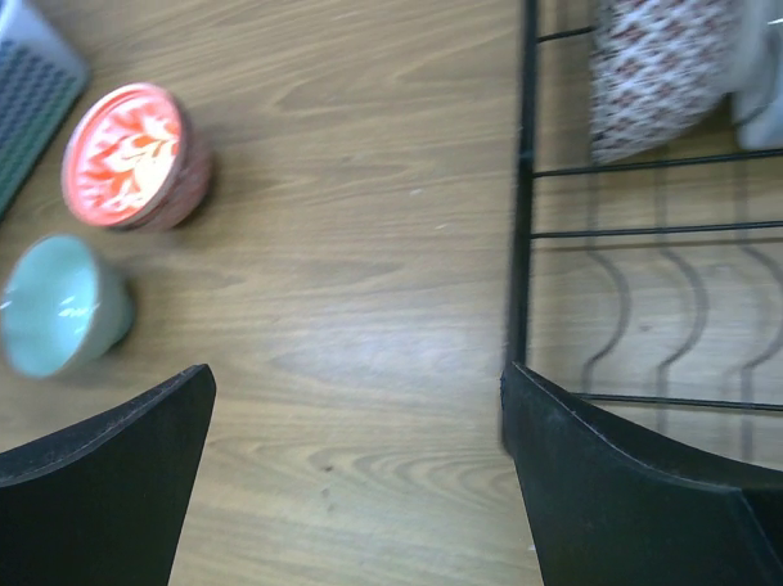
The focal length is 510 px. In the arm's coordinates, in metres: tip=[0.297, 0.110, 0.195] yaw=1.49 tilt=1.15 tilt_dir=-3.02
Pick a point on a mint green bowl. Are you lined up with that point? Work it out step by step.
Mint green bowl: at (67, 309)
Spot straight below the gripper: (486, 404)
Gap right in the picture: about -0.359 m
Gap up in the picture: about 0.094 m
Picture right, in the arm's axes = (cos(yaw), sin(yaw)) = (cos(1.49), sin(1.49)) = (0.081, 0.997)
Picture up, in the arm's axes = (-sin(yaw), cos(yaw)) = (-0.997, 0.081)
Move = gap right * picture right + gap up * picture up = -0.359 * (0.081, 0.997) + 0.094 * (-0.997, 0.081) = (-0.123, -0.350) m
Goal = tip + move = (0.297, 0.110) + (-0.123, -0.350) = (0.174, -0.240) m
Distance to move = sqrt((-0.123)^2 + (-0.350)^2) = 0.371 m
Lined up (within 0.02 m)? 0.371 >= 0.02, so no
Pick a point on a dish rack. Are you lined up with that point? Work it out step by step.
Dish rack: at (745, 234)
Spot straight below the gripper: (486, 404)
Gap right in the picture: about 0.146 m
Gap up in the picture: about 0.084 m
Picture right, in the arm's axes = (cos(yaw), sin(yaw)) = (cos(1.49), sin(1.49)) = (0.081, 0.997)
Picture up, in the arm's axes = (-sin(yaw), cos(yaw)) = (-0.997, 0.081)
Move = gap right * picture right + gap up * picture up = 0.146 * (0.081, 0.997) + 0.084 * (-0.997, 0.081) = (-0.072, 0.152) m
Goal = tip + move = (0.297, 0.110) + (-0.072, 0.152) = (0.225, 0.262) m
Distance to move = sqrt((-0.072)^2 + 0.152^2) = 0.168 m
Lined up (within 0.02 m)? 0.168 >= 0.02, so no
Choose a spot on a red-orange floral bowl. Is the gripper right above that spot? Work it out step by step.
Red-orange floral bowl: at (135, 172)
Spot straight below the gripper: (486, 404)
Gap right in the picture: about -0.278 m
Gap up in the picture: about 0.203 m
Picture right, in the arm's axes = (cos(yaw), sin(yaw)) = (cos(1.49), sin(1.49)) = (0.081, 0.997)
Picture up, in the arm's axes = (-sin(yaw), cos(yaw)) = (-0.997, 0.081)
Move = gap right * picture right + gap up * picture up = -0.278 * (0.081, 0.997) + 0.203 * (-0.997, 0.081) = (-0.225, -0.261) m
Goal = tip + move = (0.297, 0.110) + (-0.225, -0.261) = (0.072, -0.151) m
Distance to move = sqrt((-0.225)^2 + (-0.261)^2) = 0.345 m
Lined up (within 0.02 m)? 0.345 >= 0.02, so no
